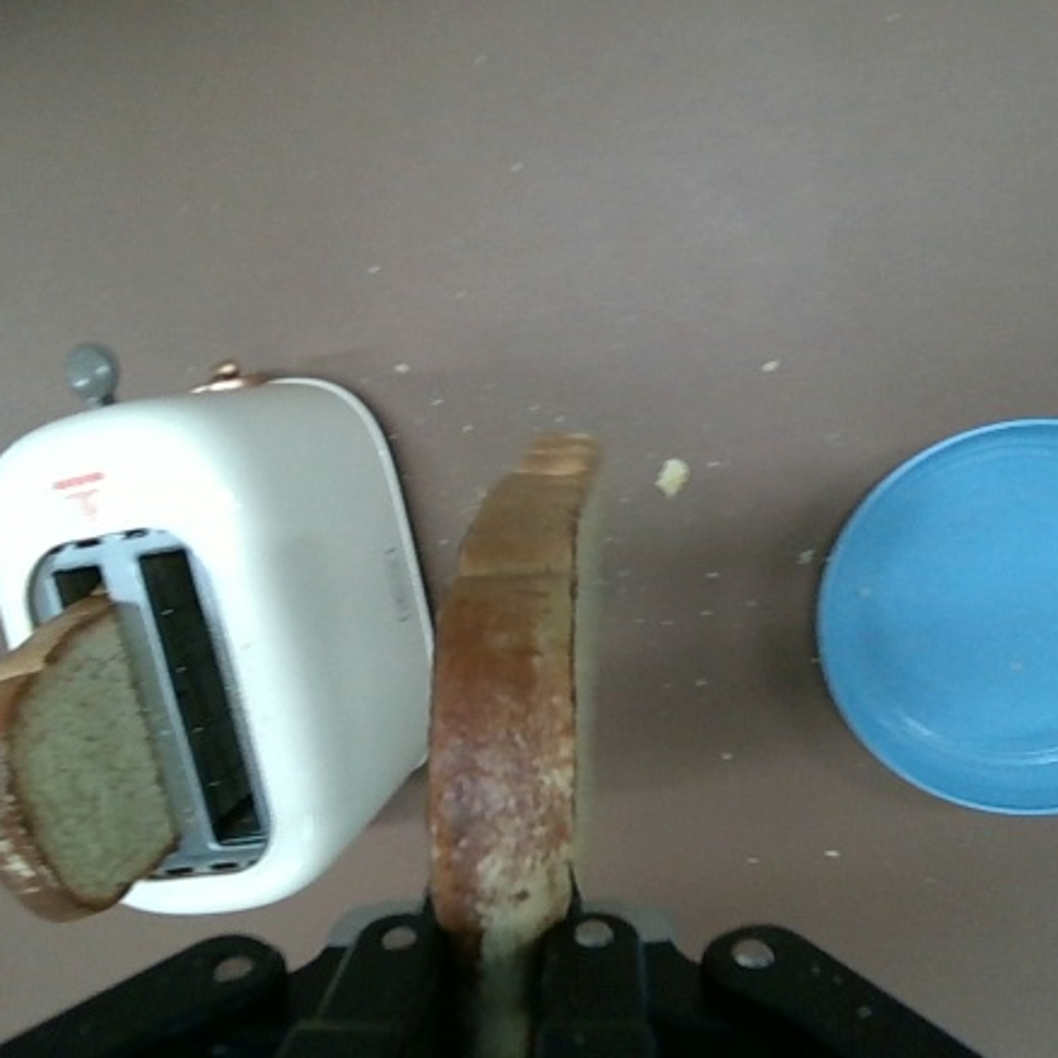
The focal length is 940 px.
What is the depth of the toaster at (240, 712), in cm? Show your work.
Real size ≈ 21.2 cm
Edges: (162, 399), (286, 895)
Apparent size = √((286 − 162)² + (895 − 399)²) = 511 px
Distance from the camera = focal length × real size ÷ apparent size = 940 × 21.2 ÷ 511 = 39.0 cm
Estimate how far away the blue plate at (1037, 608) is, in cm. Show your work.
Real size ≈ 19.8 cm
Edges: (1038, 420), (1038, 813)
Apparent size = 813 − 420 = 393 px
Distance from the camera = focal length × real size ÷ apparent size = 940 × 19.8 ÷ 393 = 47.4 cm
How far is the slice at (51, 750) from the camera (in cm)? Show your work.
Real size ≈ 10.2 cm
Edges: (22, 645), (96, 910)
Apparent size = √((96 − 22)² + (910 − 645)²) = 275 px
Distance from the camera = focal length × real size ÷ apparent size = 940 × 10.2 ÷ 275 = 34.9 cm
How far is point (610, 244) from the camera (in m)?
0.478
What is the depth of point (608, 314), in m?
0.484
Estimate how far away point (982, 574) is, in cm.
46.6
